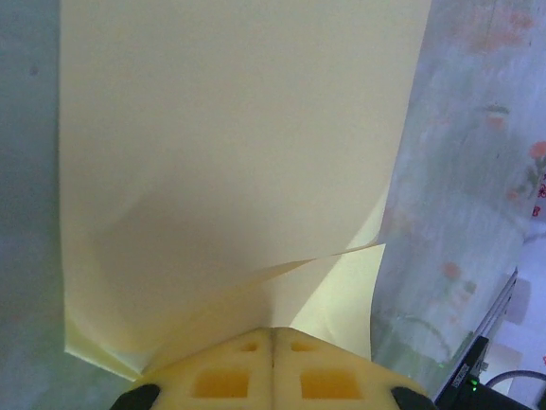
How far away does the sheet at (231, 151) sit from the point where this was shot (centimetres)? 7.0 centimetres
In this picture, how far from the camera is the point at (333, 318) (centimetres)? 12.0 centimetres
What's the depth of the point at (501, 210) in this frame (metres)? 0.322 metres
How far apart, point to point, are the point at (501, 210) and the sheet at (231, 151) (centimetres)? 32.6 centimetres
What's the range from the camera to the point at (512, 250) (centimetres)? 46.3 centimetres
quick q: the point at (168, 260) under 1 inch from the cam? no
